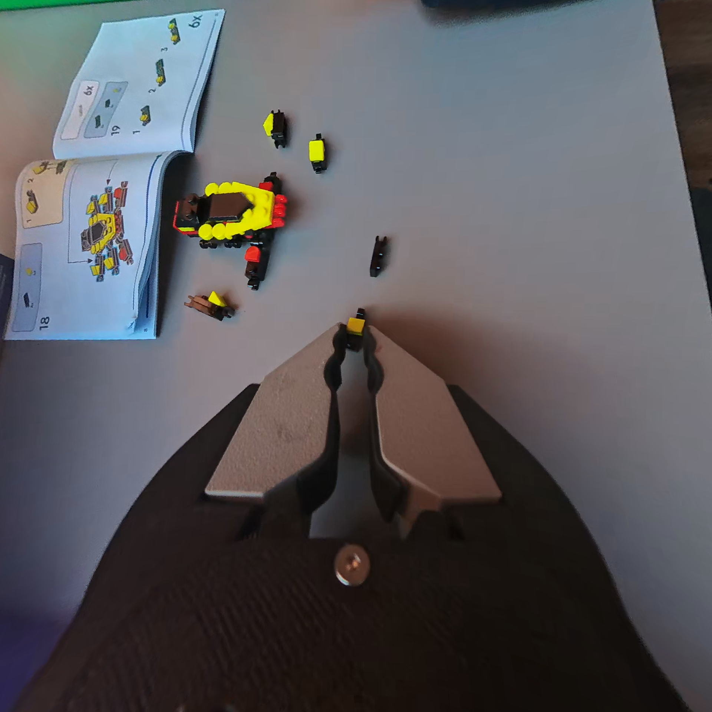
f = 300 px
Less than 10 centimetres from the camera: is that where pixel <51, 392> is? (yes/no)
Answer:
no
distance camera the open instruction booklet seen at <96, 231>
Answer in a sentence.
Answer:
The camera sees the open instruction booklet seen at <96, 231> at a depth of 17.4 centimetres.
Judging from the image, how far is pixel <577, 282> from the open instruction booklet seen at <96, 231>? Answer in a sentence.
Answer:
The distance from pixel <577, 282> to the open instruction booklet seen at <96, 231> is 26.5 centimetres.
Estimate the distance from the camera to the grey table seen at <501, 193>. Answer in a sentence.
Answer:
Looking through the camera, the grey table seen at <501, 193> is about 16.6 centimetres away.
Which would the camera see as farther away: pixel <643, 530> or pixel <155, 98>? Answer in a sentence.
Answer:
Of pixel <643, 530> and pixel <155, 98>, the one with the larger depth is pixel <155, 98>.
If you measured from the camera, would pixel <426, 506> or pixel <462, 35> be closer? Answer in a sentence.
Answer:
For pixel <426, 506> versus pixel <462, 35>, closer to the camera is pixel <426, 506>.
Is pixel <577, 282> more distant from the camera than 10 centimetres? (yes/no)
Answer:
yes
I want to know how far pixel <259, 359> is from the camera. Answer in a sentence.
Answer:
From where the picture was taken, pixel <259, 359> is about 15.9 centimetres away.
